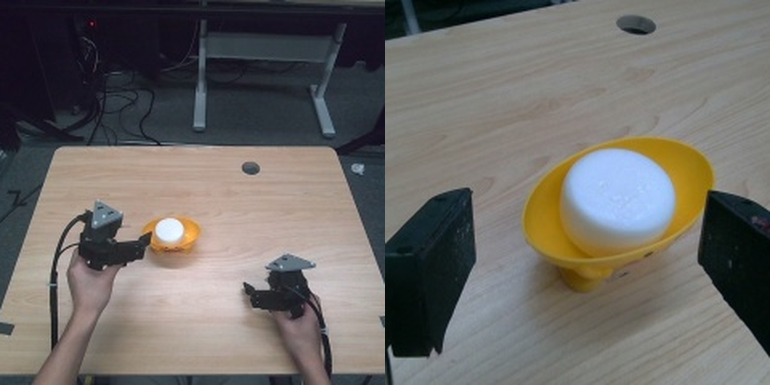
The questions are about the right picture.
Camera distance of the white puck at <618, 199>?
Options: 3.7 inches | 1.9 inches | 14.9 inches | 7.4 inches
7.4 inches
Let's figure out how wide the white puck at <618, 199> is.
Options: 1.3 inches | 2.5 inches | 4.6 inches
2.5 inches
